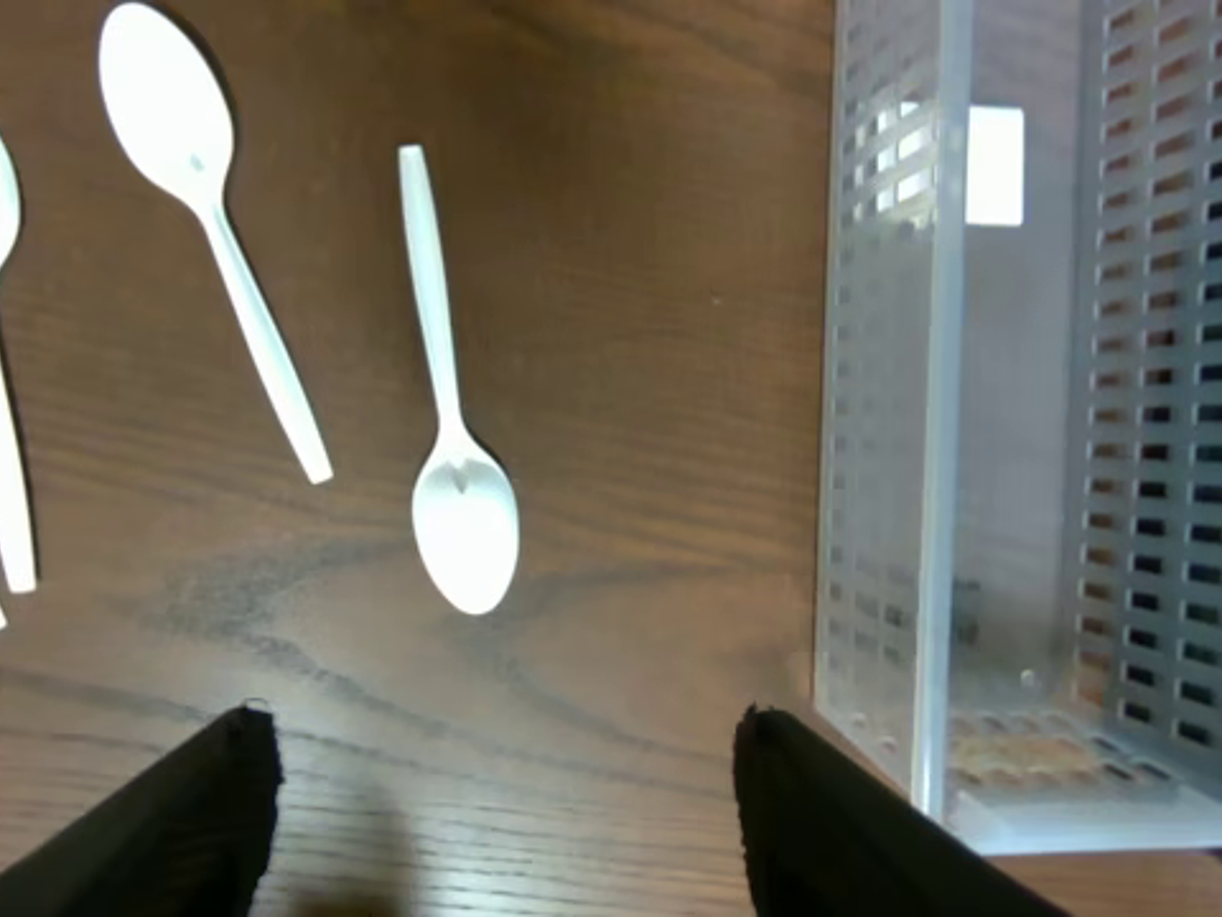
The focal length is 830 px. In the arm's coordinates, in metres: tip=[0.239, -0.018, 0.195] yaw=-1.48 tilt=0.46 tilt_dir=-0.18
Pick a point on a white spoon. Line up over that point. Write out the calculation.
White spoon: pixel (467, 513)
Going straight down, the gripper lands at: (420, 545)
Offset right in the picture ≈ 0.016 m
Offset up in the picture ≈ 0.012 m
Picture right, in the arm's axes = (cos(yaw), sin(yaw)) = (cos(-1.48), sin(-1.48)) = (0.091, -0.996)
Picture up, in the arm's axes = (-sin(yaw), cos(yaw)) = (0.996, 0.091)
Move = offset right * picture right + offset up * picture up = 0.016 * (0.091, -0.996) + 0.012 * (0.996, 0.091) = (0.013, -0.015) m
New position = tip + move = (0.239, -0.018) + (0.013, -0.015) = (0.252, -0.033) m
Distance to move = sqrt(0.013^2 + (-0.015)^2) = 0.01985 m
Lined up to begin with (within 0.02 m)? 0.01985 < 0.02, so yes
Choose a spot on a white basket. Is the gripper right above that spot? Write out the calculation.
White basket: pixel (1060, 666)
Going straight down, the gripper lands at: (420, 545)
Offset right in the picture ≈ 0.253 m
Offset up in the picture ≈ -0.048 m
Picture right, in the arm's axes = (cos(yaw), sin(yaw)) = (cos(-1.48), sin(-1.48)) = (0.091, -0.996)
Picture up, in the arm's axes = (-sin(yaw), cos(yaw)) = (0.996, 0.091)
Move = offset right * picture right + offset up * picture up = 0.253 * (0.091, -0.996) + (-0.048) * (0.996, 0.091) = (-0.025, -0.256) m
New position = tip + move = (0.239, -0.018) + (-0.025, -0.256) = (0.214, -0.274) m
Distance to move = sqrt((-0.025)^2 + (-0.256)^2) = 0.257 m
Lined up (within 0.02 m)? 0.257 >= 0.02, so no
